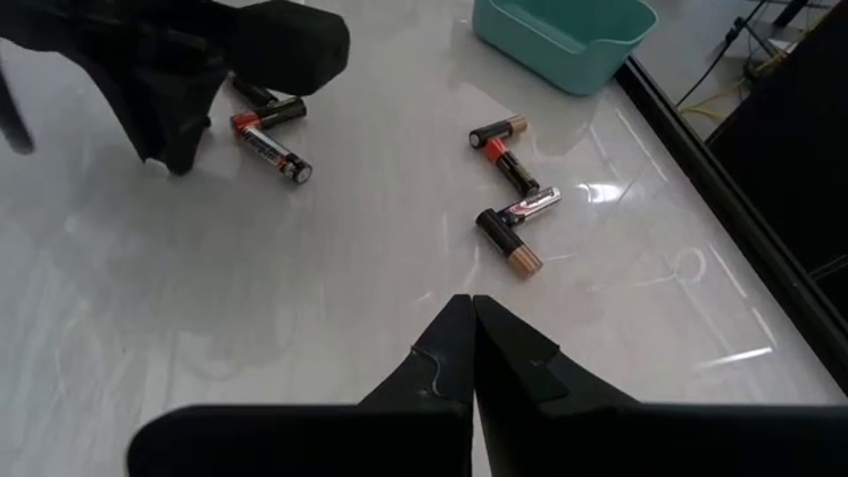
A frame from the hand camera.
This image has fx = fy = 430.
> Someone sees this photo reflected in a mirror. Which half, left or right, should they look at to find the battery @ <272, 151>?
Right
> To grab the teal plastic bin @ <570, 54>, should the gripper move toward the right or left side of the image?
Right
